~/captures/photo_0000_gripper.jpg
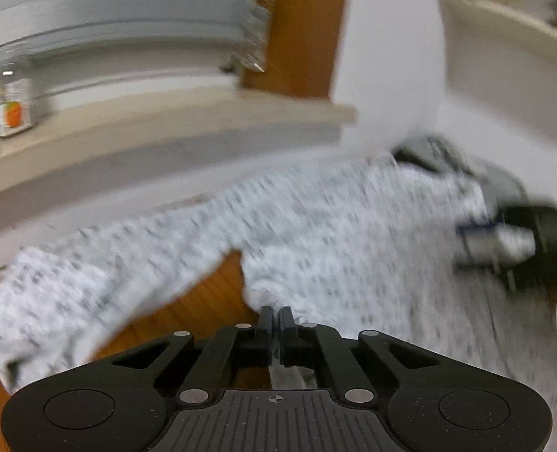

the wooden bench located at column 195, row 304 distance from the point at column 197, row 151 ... 0.176 metres
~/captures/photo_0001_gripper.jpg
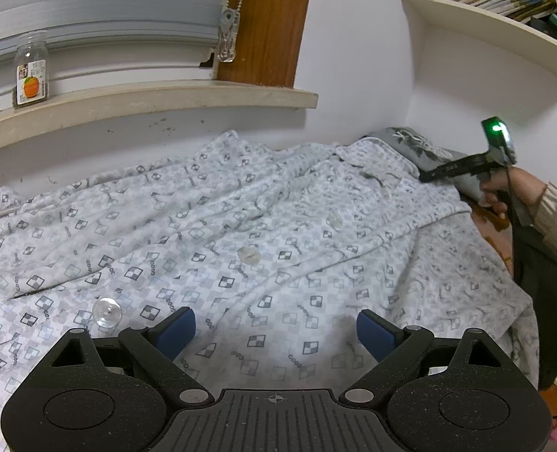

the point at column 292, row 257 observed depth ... 0.215 metres
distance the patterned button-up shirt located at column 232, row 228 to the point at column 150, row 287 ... 0.090 metres
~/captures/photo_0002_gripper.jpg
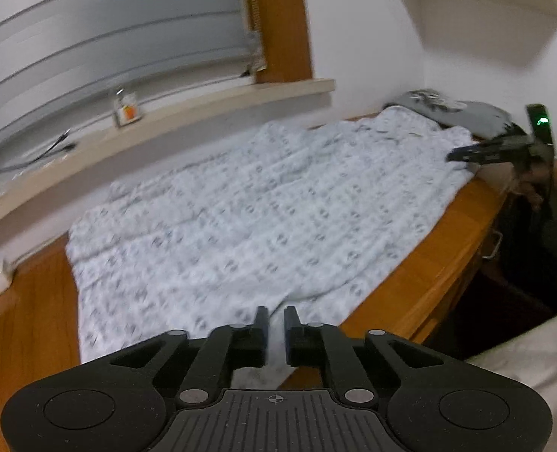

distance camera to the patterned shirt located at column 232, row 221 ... 0.304 metres
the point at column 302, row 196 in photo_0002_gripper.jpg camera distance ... 0.331 metres
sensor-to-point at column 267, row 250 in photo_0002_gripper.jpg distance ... 0.259 metres
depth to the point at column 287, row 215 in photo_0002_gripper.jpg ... 0.302 metres
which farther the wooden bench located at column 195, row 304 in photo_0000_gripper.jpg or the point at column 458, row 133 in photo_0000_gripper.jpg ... the point at column 458, row 133 in photo_0000_gripper.jpg
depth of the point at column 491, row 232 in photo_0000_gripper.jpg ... 0.242 metres
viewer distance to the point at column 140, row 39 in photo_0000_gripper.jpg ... 0.228 metres
